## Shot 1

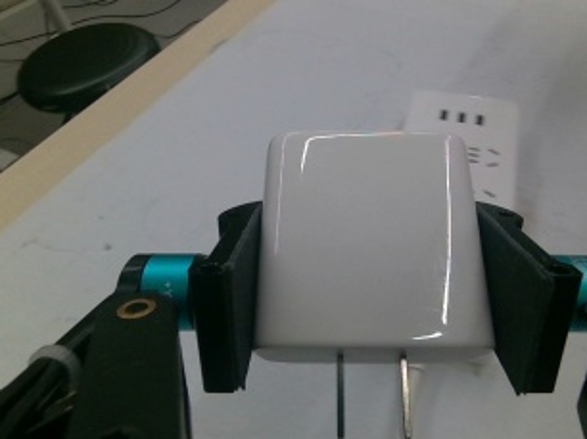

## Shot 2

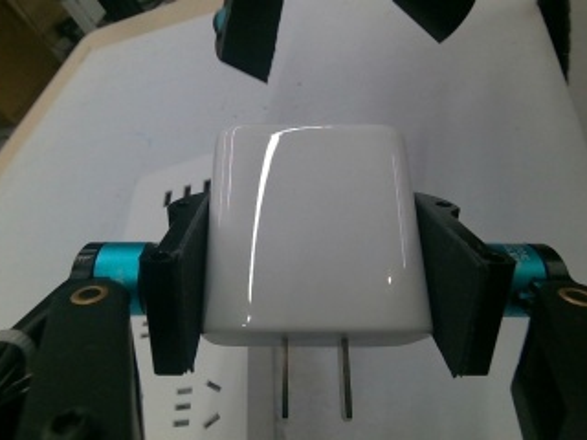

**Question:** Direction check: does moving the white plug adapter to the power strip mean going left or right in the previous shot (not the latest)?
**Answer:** right

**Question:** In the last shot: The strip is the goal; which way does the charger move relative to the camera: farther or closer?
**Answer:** farther

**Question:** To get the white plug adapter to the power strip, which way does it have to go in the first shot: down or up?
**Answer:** up

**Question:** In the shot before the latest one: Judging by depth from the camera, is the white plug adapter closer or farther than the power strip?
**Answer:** closer

